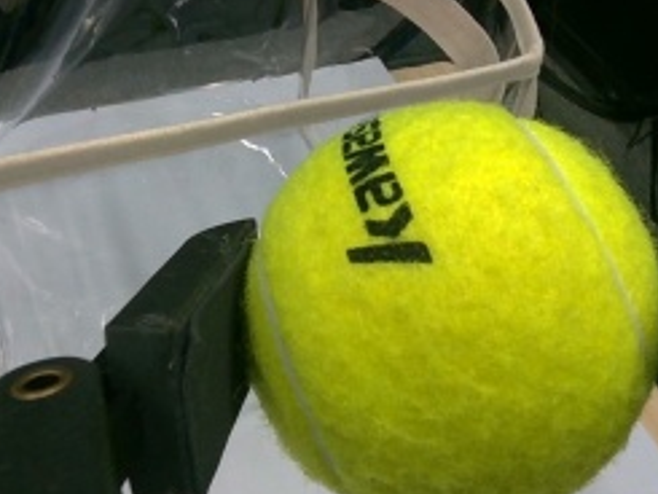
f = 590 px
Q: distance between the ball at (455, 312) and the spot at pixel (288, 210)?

Approximately 0.029 metres

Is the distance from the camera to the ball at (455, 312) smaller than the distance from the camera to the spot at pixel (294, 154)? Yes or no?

Yes

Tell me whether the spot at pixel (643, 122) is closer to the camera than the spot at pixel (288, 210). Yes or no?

No

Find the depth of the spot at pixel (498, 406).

Approximately 0.068 metres

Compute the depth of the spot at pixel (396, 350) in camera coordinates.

Approximately 0.070 metres

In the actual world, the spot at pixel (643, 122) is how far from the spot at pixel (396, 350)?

Approximately 1.733 metres

